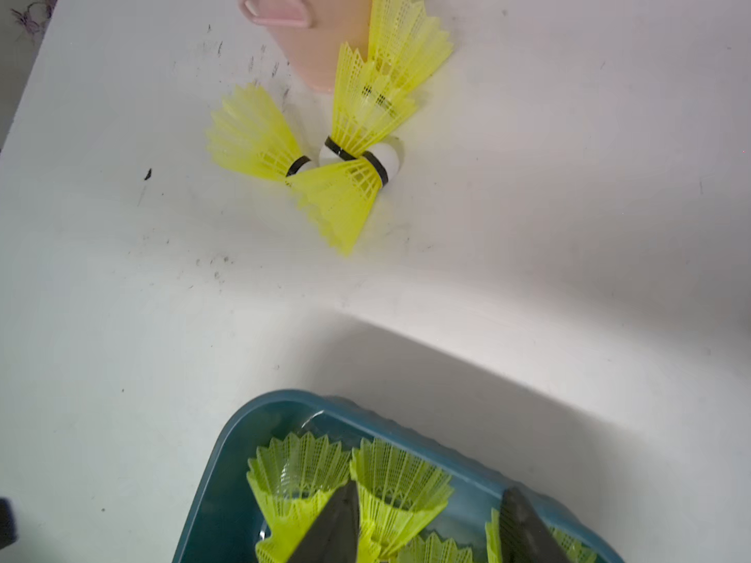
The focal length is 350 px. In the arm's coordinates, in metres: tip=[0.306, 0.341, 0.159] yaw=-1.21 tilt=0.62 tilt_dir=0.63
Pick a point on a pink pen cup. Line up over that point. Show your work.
Pink pen cup: at (319, 53)
Going straight down, the gripper lands at: (459, 416)
Error right in the picture: about -0.093 m
Error up in the picture: about 0.235 m
Picture right, in the arm's axes = (cos(yaw), sin(yaw)) = (cos(-1.21), sin(-1.21)) = (0.353, -0.936)
Picture up, in the arm's axes = (-sin(yaw), cos(yaw)) = (0.936, 0.353)
Move = error right * picture right + error up * picture up = -0.093 * (0.353, -0.936) + 0.235 * (0.936, 0.353) = (0.187, 0.170) m
Goal = tip + move = (0.306, 0.341) + (0.187, 0.170) = (0.493, 0.511) m
Length of the move = sqrt(0.187^2 + 0.170^2) = 0.253 m
Lined up before the move (within 0.02 m)? 0.253 >= 0.02, so no
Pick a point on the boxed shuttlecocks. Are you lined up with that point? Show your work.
Boxed shuttlecocks: at (394, 488)
Going straight down, the gripper lands at: (459, 416)
Error right in the picture: about -0.036 m
Error up in the picture: about -0.036 m
Picture right, in the arm's axes = (cos(yaw), sin(yaw)) = (cos(-1.21), sin(-1.21)) = (0.353, -0.936)
Picture up, in the arm's axes = (-sin(yaw), cos(yaw)) = (0.936, 0.353)
Move = error right * picture right + error up * picture up = -0.036 * (0.353, -0.936) + (-0.036) * (0.936, 0.353) = (-0.046, 0.021) m
Goal = tip + move = (0.306, 0.341) + (-0.046, 0.021) = (0.260, 0.362) m
Length of the move = sqrt((-0.046)^2 + 0.021^2) = 0.051 m
Lined up (within 0.02 m)? 0.051 >= 0.02, so no
